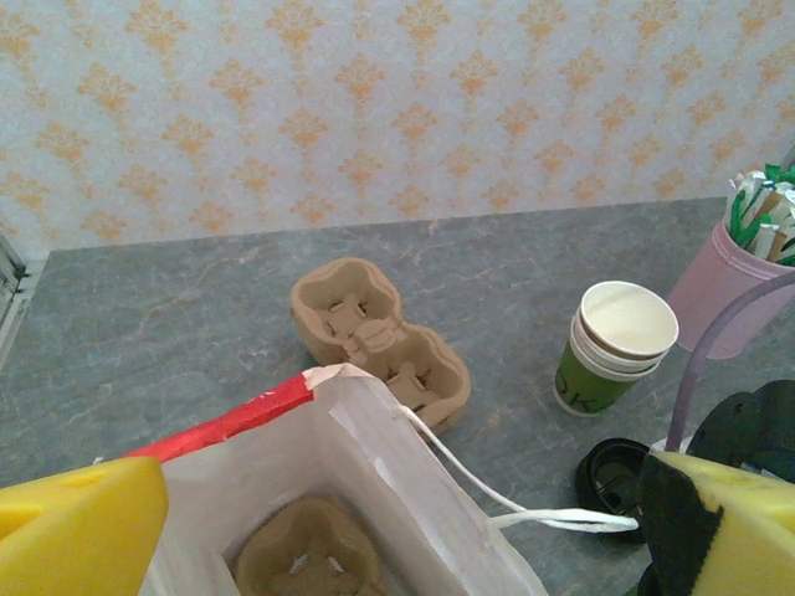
would moving the cup carrier located at column 304, row 559 left put more distance between it and the gripper? Answer yes or no. yes
In the frame, is the paper bag located at column 360, row 447 left or right of the gripper jaws? left
Should the cup carrier located at column 304, row 559 go down or up in the frame in order to reach the paper bag located at column 360, row 447? up
So to get the cup carrier located at column 304, row 559 to the paper bag located at column 360, row 447, are we moving it closer to the camera or farther from the camera? closer
